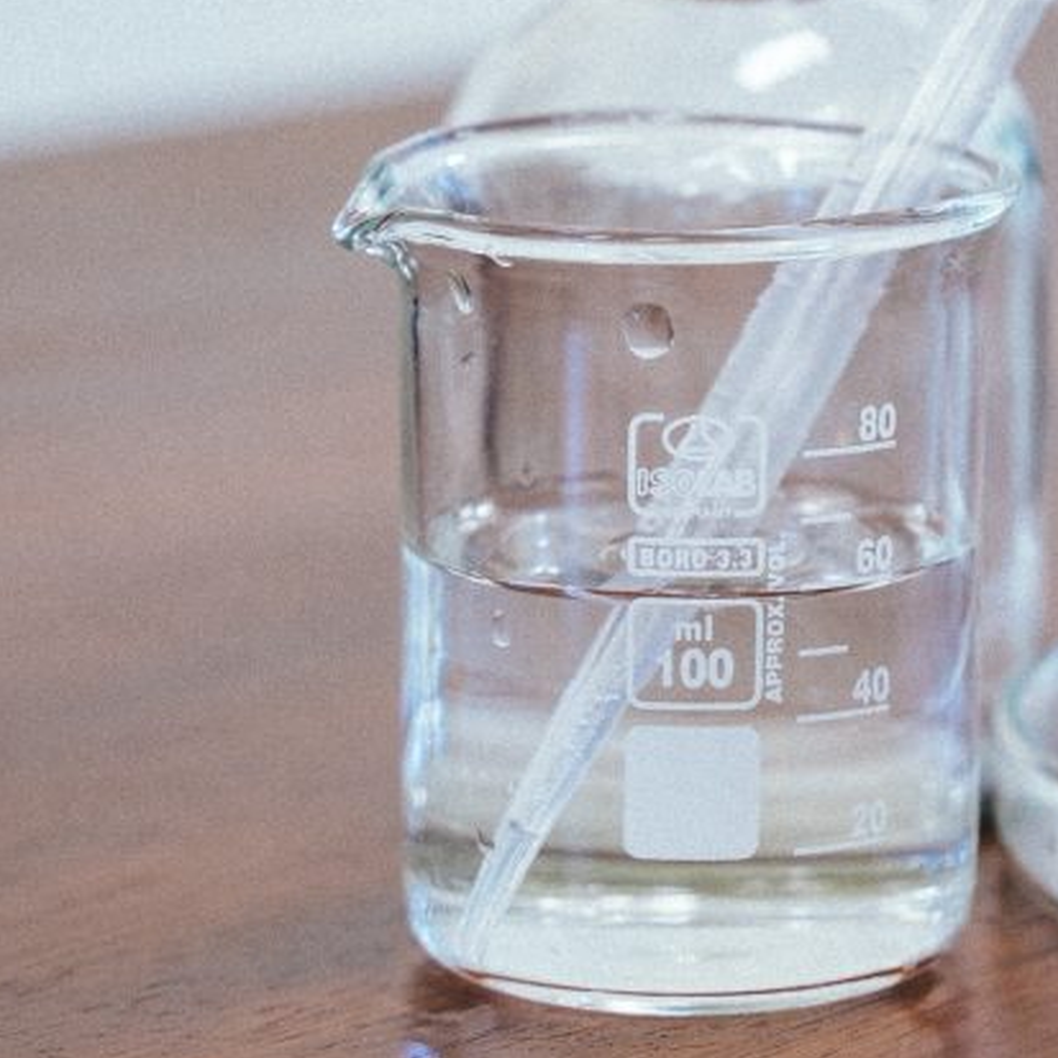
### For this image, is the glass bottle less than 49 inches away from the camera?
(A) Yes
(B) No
(A)

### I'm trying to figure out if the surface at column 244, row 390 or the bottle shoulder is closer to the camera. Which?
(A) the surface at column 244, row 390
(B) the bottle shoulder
(B)

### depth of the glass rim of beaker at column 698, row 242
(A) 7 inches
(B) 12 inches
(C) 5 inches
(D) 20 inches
(D)

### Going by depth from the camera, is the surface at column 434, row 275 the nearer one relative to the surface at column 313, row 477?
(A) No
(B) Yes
(B)

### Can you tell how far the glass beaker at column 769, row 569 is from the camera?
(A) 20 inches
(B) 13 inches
(A)

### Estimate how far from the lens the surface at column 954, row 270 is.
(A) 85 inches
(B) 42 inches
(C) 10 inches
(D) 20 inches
(D)

